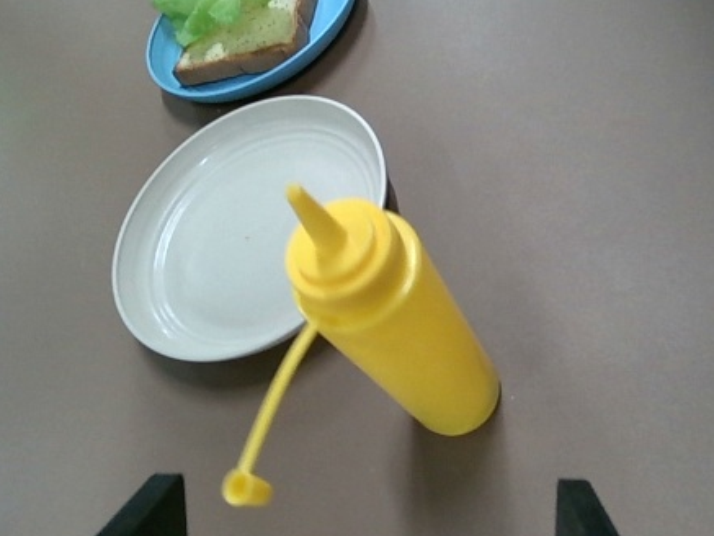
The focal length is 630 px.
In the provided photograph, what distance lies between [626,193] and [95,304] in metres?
0.36

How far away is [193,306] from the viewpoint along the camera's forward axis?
417mm

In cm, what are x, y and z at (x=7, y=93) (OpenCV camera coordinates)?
(-35.4, -17.8, 67.6)

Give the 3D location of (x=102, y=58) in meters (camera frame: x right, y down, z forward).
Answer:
(-0.247, -0.205, 0.638)

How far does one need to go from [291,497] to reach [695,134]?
297 mm

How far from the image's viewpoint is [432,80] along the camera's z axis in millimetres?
442

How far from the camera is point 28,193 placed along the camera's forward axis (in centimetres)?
57.1

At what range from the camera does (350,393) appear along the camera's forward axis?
0.35 metres

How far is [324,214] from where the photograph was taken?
195 mm

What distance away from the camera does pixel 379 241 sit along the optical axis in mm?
199

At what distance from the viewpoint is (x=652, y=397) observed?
281 millimetres

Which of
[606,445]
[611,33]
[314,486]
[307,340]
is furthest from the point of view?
[611,33]

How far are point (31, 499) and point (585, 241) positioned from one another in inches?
14.33

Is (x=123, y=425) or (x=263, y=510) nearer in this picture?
(x=263, y=510)

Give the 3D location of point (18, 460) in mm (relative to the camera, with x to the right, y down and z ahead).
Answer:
(-214, 122, 424)

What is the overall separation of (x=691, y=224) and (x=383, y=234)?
20.3 centimetres

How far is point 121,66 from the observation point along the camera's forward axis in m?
0.62

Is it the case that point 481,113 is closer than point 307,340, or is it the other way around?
point 307,340

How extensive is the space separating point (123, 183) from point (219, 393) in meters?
0.23

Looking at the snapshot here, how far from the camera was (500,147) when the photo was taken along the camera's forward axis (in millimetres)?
389

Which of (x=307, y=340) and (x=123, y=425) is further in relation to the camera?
(x=123, y=425)

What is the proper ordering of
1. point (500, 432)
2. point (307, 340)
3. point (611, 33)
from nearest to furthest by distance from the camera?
point (307, 340)
point (500, 432)
point (611, 33)

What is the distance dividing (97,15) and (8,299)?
0.34 metres
